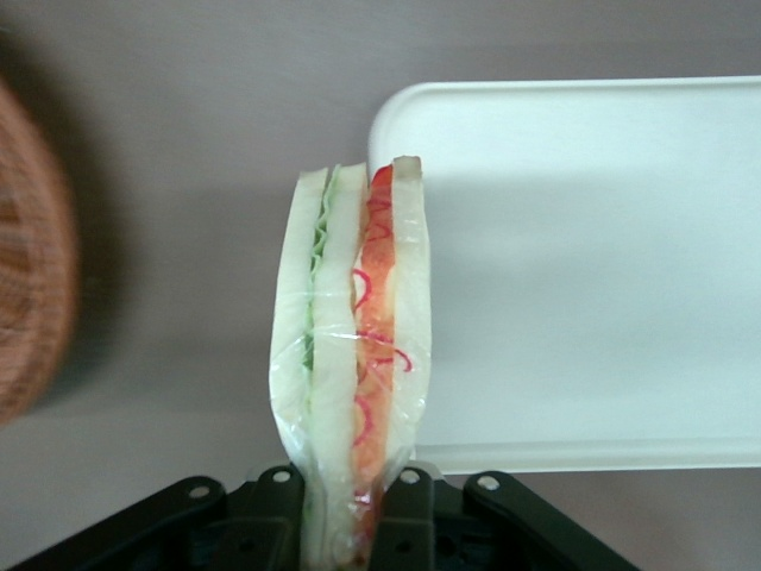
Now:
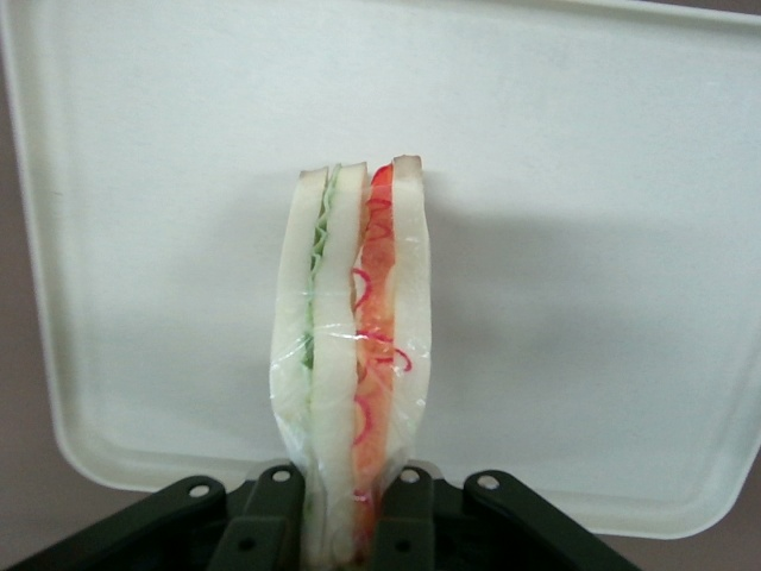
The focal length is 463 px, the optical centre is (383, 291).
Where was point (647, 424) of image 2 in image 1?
out of view
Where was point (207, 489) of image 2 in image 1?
on the gripper
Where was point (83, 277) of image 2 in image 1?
hidden
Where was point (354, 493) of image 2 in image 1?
moved
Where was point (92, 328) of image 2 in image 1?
hidden
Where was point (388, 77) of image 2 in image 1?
[639, 148]
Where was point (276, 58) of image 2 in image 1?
[556, 145]
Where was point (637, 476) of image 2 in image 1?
out of view
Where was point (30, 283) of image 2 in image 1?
hidden
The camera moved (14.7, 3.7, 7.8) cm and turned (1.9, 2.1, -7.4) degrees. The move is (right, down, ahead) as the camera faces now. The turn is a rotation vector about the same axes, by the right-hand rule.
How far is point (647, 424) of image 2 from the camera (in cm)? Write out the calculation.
Same point in image 1: out of view, so can't triangulate
Depth by eye ~ 25.0 cm
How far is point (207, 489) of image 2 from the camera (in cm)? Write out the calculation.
Same point in image 1: it moves with the camera, so can't triangulate
Depth by eye ~ 11.2 cm
